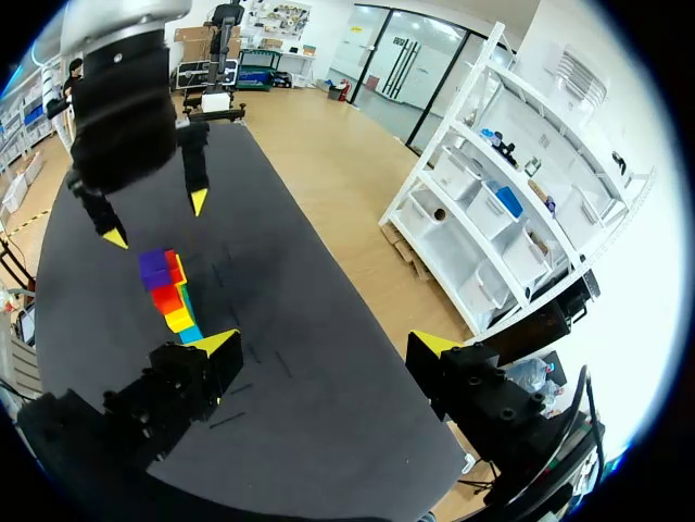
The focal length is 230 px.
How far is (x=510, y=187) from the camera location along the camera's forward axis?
1.158 meters

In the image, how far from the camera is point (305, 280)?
0.405m

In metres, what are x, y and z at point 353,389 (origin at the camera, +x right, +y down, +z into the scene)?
(0.033, 0.213, 0.313)

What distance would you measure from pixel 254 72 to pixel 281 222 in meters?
3.454

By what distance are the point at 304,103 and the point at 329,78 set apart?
4.617 feet

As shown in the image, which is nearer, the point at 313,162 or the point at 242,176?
the point at 242,176

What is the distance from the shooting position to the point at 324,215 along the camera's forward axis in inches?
63.34

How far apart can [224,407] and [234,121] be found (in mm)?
2526

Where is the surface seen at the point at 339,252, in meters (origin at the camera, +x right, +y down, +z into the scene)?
(0.043, -0.003, 1.456)

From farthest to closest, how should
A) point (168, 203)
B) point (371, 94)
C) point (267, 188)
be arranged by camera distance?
1. point (371, 94)
2. point (267, 188)
3. point (168, 203)

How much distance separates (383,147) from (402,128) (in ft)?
2.358

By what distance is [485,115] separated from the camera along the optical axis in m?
1.139

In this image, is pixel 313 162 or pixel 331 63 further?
pixel 331 63

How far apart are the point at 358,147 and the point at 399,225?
133.8 cm

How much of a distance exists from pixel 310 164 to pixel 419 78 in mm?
2266

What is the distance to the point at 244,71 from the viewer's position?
2366mm

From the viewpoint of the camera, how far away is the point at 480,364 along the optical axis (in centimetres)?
5.9

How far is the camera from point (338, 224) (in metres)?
1.602

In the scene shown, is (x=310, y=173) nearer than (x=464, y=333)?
No

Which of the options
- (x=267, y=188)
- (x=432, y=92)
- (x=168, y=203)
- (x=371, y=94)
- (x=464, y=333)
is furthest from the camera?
(x=371, y=94)

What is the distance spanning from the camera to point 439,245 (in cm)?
155.9

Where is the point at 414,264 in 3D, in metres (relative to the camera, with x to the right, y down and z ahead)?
(0.592, 0.083, 1.592)

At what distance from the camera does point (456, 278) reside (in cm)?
142.4
